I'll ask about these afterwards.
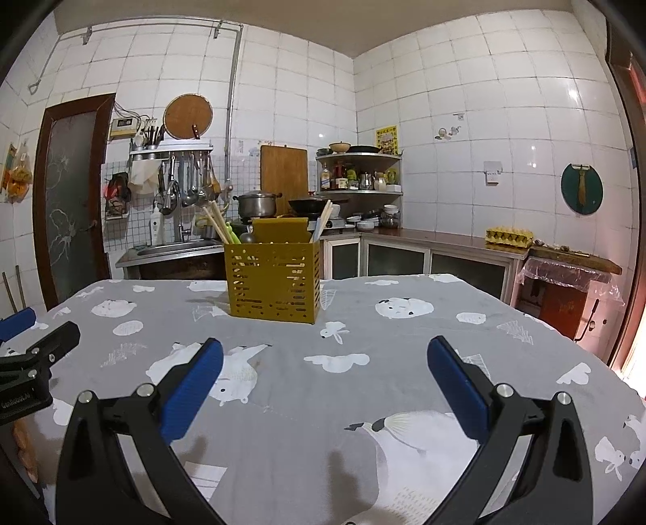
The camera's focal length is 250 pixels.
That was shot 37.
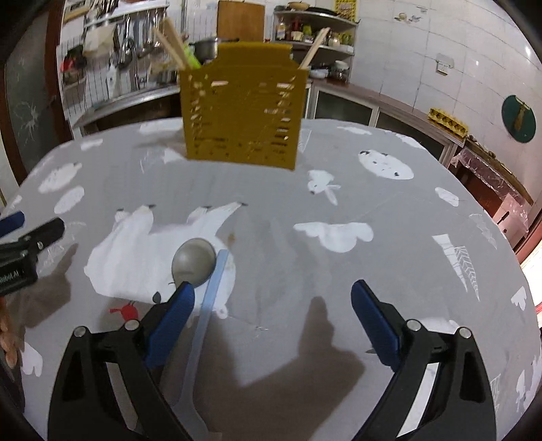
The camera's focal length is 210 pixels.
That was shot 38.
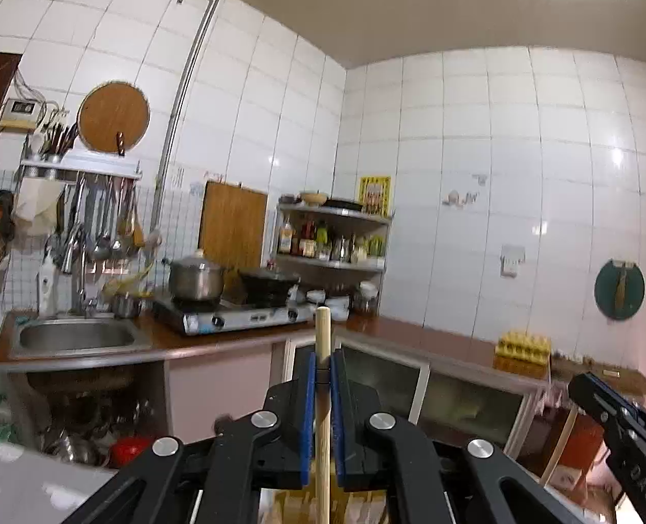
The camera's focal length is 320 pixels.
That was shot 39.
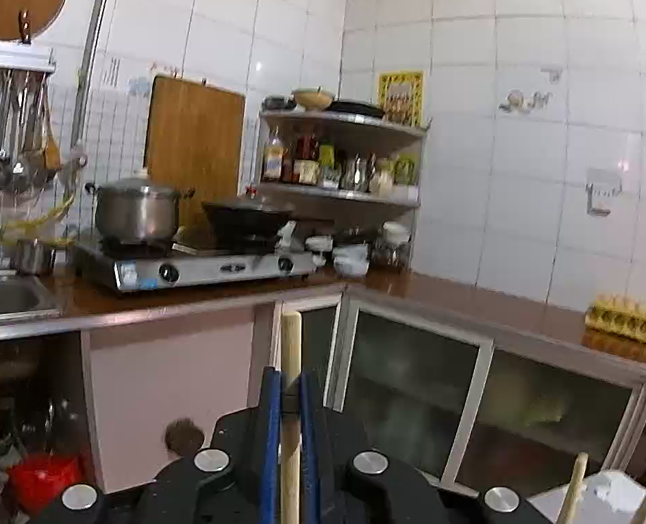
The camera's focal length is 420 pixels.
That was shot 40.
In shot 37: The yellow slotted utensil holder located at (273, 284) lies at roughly 15.5 inches from the camera.
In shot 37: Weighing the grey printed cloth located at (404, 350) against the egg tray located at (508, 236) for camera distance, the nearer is the grey printed cloth.
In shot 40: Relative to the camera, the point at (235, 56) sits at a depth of 63.7 inches.
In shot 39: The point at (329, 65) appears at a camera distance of 87.8 inches.
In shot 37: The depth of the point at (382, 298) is 19.3 inches.
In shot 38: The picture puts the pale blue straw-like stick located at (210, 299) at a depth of 5.3 inches.
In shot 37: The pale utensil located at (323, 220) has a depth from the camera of 17.1 inches.
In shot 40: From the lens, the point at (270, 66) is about 70.2 inches away.
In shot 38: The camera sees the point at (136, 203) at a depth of 7.9 inches.
